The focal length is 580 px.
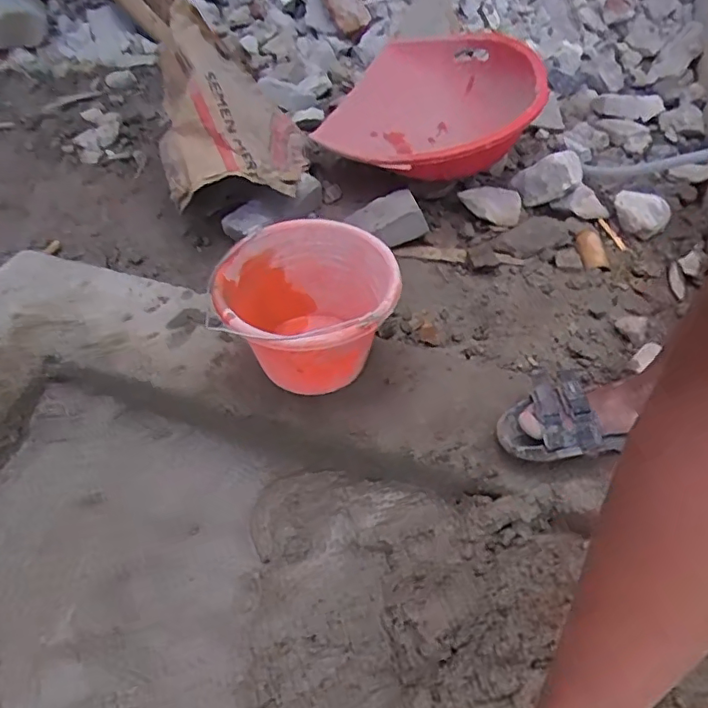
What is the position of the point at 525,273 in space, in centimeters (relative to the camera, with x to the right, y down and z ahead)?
(32.3, -15.2, 108.8)

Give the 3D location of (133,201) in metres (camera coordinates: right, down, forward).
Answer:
(-0.450, -0.311, 1.178)

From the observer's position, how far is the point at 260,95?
1116 millimetres

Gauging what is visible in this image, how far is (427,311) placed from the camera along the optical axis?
39.87 inches

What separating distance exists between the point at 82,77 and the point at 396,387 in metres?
1.283

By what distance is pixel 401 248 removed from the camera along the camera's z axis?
1115mm

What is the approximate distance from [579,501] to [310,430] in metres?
0.357

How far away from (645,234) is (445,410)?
2.021 ft

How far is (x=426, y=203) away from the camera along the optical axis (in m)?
1.178

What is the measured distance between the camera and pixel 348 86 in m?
1.477

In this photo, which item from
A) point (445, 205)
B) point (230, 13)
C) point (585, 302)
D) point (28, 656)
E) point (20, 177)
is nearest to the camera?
point (28, 656)

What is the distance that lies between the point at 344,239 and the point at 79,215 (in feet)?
2.145

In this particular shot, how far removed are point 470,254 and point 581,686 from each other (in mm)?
839

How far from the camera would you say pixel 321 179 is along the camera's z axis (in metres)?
1.212

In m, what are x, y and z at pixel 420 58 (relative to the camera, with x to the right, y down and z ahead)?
(0.148, -0.658, 1.287)

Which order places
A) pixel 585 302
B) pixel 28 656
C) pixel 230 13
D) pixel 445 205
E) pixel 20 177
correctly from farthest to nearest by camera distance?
pixel 230 13
pixel 20 177
pixel 445 205
pixel 585 302
pixel 28 656

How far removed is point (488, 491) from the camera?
744 mm

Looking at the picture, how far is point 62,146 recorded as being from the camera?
132.2 centimetres

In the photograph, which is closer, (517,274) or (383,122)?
(517,274)

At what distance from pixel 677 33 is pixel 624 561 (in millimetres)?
1735

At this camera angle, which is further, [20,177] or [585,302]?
[20,177]

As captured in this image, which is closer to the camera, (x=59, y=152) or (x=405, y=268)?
(x=405, y=268)

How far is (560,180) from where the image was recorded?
1142 millimetres
